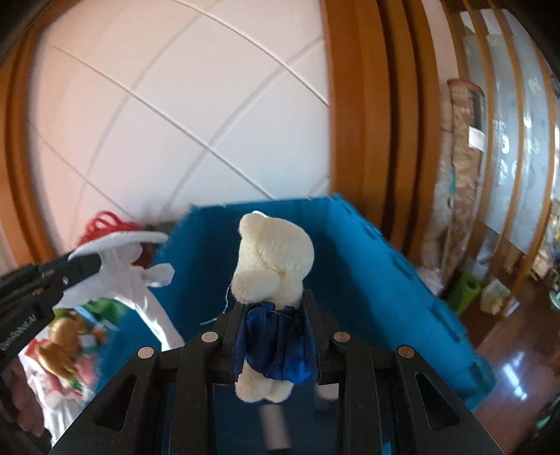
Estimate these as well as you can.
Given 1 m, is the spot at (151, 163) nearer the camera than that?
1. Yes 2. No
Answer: 1
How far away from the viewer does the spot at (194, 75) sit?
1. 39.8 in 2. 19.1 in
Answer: 2
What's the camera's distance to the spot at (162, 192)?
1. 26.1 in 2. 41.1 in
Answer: 1
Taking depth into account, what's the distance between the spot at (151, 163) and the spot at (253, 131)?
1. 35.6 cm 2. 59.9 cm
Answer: 1
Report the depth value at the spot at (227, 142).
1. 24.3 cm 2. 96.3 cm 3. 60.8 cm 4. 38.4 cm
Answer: 3
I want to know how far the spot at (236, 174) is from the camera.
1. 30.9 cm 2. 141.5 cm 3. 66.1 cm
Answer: 3
